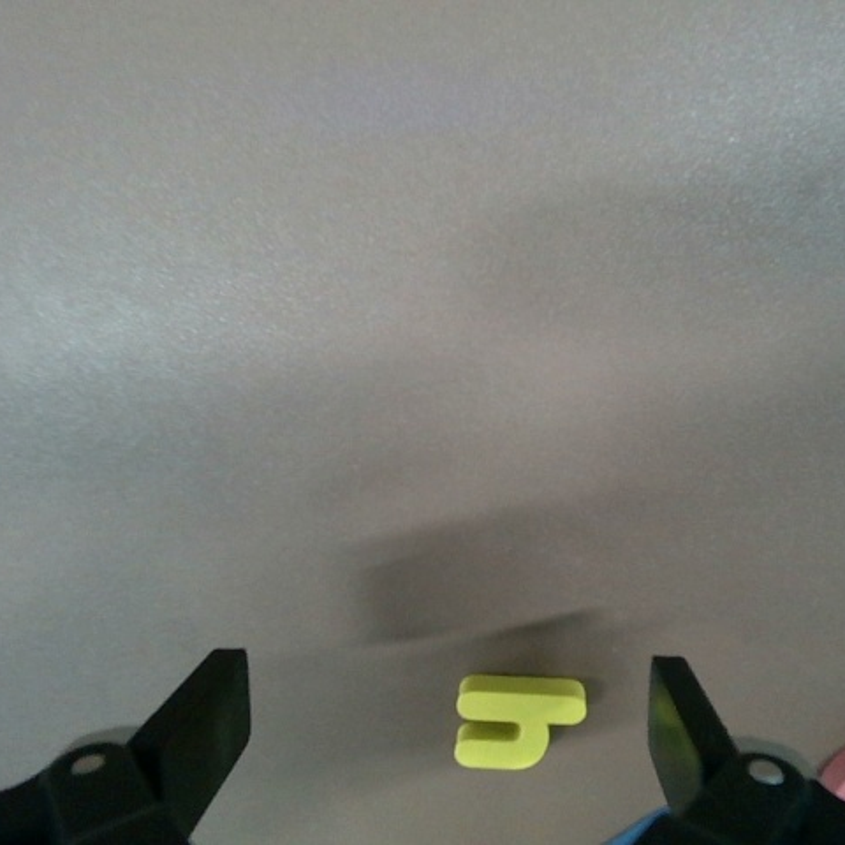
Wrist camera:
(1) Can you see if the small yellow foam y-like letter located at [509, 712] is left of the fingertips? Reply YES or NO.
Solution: NO.
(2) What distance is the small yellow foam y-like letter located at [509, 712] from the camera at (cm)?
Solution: ~18 cm.
